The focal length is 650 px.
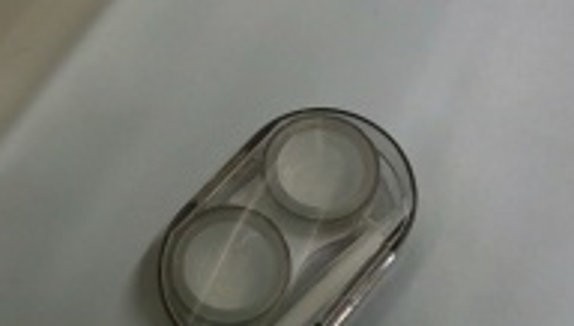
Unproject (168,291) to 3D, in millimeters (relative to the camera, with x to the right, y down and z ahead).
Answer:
(-25, 27, 137)

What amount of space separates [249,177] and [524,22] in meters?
0.095

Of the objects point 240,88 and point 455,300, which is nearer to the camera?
point 455,300

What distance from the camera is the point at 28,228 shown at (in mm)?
158

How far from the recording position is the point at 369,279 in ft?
0.492

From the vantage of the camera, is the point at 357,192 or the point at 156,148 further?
the point at 156,148

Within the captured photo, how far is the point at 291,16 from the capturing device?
18.5 cm

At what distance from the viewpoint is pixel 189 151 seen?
0.167 m

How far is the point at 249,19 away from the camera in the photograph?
18.5cm

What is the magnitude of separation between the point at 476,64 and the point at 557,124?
25mm

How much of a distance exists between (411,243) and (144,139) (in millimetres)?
72

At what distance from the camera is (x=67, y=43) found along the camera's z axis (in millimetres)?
180

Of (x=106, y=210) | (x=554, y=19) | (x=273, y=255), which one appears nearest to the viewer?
(x=273, y=255)

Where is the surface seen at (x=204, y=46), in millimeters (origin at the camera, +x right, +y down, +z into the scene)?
(-24, -33, 181)

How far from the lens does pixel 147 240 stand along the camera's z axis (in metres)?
0.158

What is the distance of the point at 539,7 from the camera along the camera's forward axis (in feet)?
0.618

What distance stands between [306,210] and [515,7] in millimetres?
93
